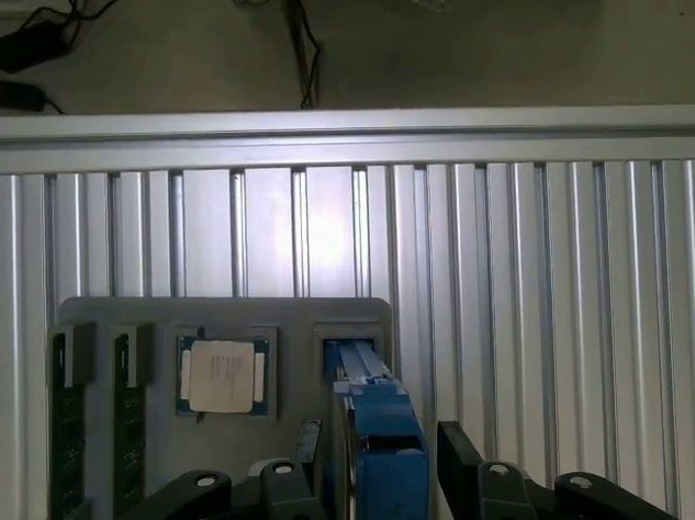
Work out how far the slatted aluminium table at (545, 271) is from the camera's viewpoint. I need it in cm. No need to be exact. Answer in JSON.
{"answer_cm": 28}
does the small square silver chip at (222, 375) exceed 54 cm in distance from the camera
Answer in JSON.
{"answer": false}
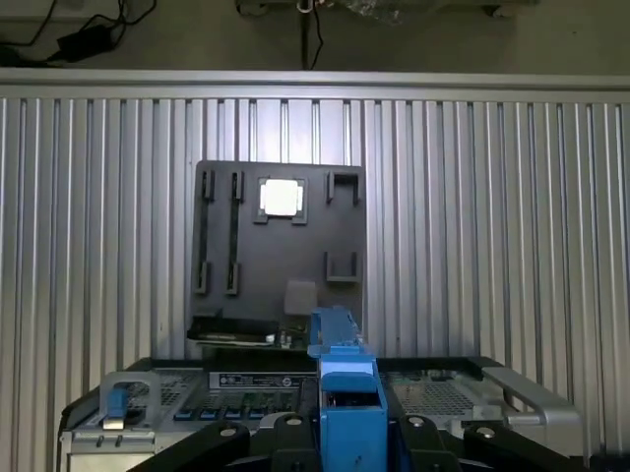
Work out how far the small square silver chip at (281, 197) is from the camera's viewpoint. I need it in cm. No need to be exact. Answer in JSON.
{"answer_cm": 45}
does the disk at (349, 403) exceed 23 cm in distance from the camera
Answer in JSON.
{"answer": false}
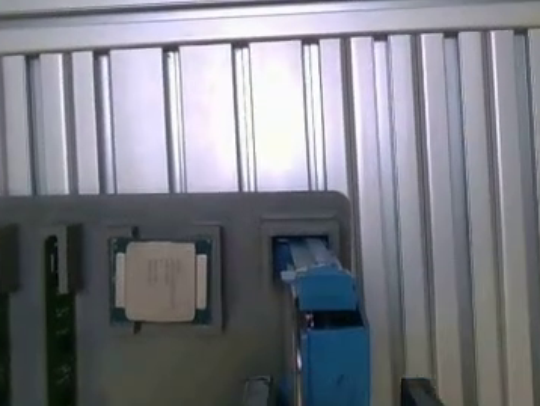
Work out how far the point at (67, 260) is from the camera's viewpoint. I need it in cm. No need to be exact. Answer in JSON.
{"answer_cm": 31}
does the point at (424, 65) exceed 67 cm in distance from the camera
Answer in JSON.
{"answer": false}
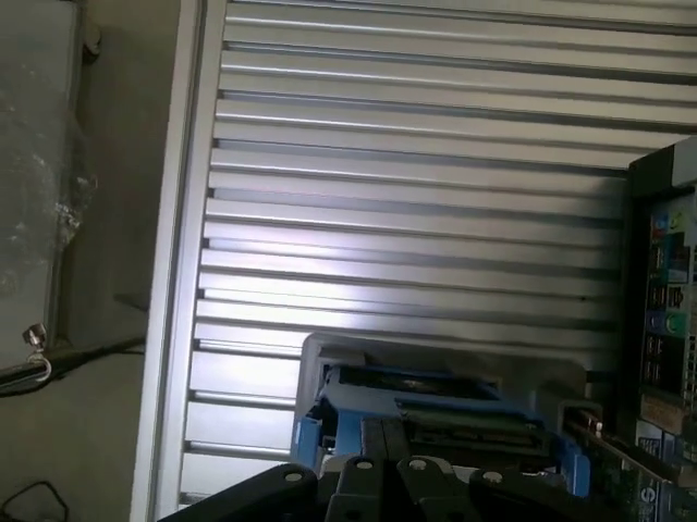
Work out how far the disk at (474, 421) is from the camera's viewpoint. I need it in cm. No need to be exact. Answer in JSON.
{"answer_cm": 17}
does the point at (368, 199) exceed 10 cm in distance from the camera
Answer in JSON.
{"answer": true}
